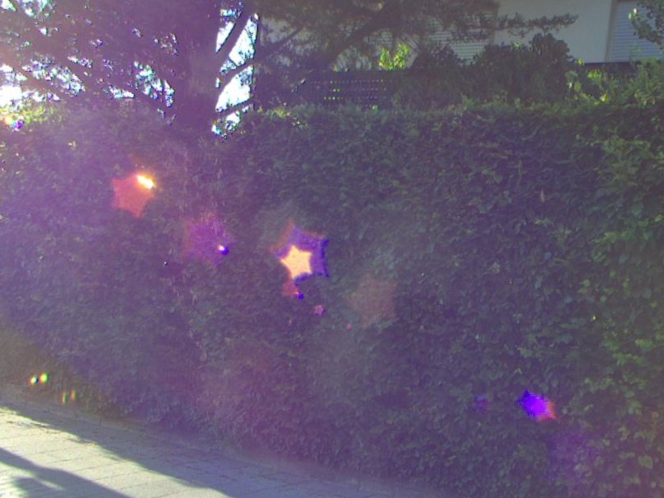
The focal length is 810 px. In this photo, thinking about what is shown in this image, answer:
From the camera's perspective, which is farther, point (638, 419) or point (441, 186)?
point (441, 186)

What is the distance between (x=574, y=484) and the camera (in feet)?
17.2

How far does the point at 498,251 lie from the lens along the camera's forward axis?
5.64 metres

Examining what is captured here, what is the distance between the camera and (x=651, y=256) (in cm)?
502

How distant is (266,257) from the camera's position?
667 cm

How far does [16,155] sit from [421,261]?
4.49 m

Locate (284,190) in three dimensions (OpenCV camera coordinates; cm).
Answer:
(-37, -44, 657)

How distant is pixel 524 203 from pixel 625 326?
104 centimetres

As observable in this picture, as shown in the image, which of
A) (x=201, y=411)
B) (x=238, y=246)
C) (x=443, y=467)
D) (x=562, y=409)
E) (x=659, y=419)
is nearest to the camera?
(x=659, y=419)

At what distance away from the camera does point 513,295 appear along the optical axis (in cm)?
555

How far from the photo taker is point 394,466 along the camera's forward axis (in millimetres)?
6146

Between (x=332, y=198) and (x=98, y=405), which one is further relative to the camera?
(x=98, y=405)

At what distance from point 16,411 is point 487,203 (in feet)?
17.7

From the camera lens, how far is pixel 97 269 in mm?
7666

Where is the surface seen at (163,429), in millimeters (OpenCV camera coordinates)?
(-1528, 1577, 7366)

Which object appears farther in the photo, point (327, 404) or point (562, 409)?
point (327, 404)

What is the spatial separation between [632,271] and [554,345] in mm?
697

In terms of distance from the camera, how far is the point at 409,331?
5.97 meters

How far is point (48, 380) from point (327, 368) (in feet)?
11.5

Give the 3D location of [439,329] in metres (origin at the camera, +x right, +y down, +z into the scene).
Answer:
(0.77, 0.55, 5.77)

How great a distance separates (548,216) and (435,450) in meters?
1.85

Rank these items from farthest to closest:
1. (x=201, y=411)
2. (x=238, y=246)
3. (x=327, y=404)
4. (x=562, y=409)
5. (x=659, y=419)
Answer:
1. (x=201, y=411)
2. (x=238, y=246)
3. (x=327, y=404)
4. (x=562, y=409)
5. (x=659, y=419)

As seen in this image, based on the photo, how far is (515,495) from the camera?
18.1 feet
